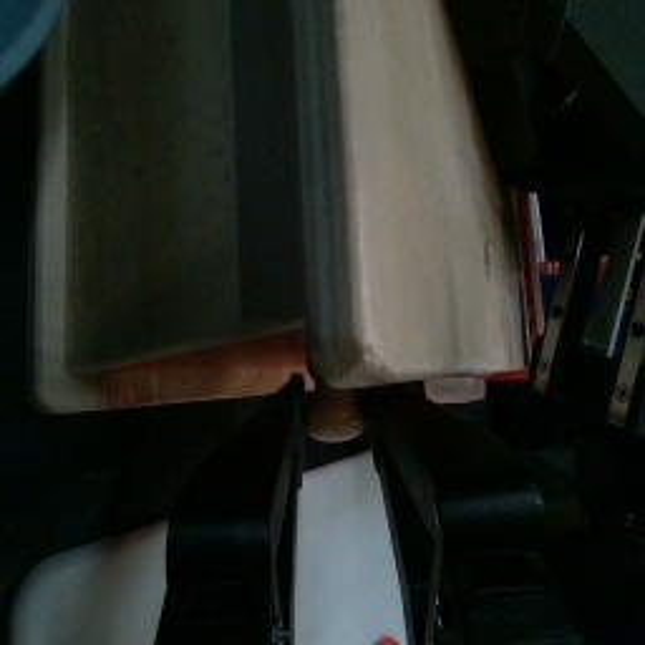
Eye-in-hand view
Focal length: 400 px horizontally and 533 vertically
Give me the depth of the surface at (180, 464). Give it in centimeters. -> about 14.4 cm
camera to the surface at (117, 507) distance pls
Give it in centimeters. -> about 12.5 cm
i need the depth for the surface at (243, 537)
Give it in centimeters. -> about 7.0 cm
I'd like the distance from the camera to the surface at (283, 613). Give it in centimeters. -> about 9.9 cm
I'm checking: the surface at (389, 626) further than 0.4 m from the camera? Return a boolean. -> false
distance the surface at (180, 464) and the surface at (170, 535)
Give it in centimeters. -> about 7.9 cm
